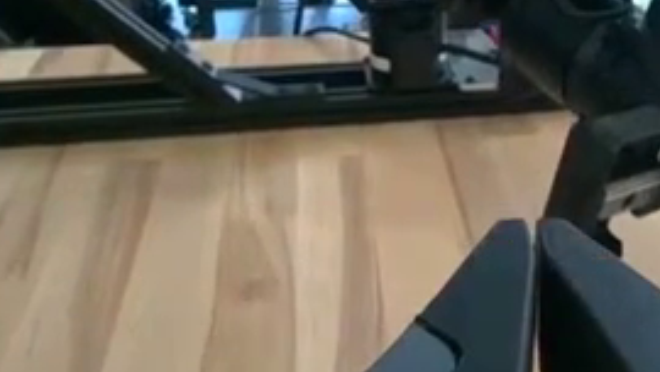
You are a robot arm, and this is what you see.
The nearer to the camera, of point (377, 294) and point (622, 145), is point (622, 145).
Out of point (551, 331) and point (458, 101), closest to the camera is point (551, 331).
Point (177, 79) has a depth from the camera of 22.1 inches.
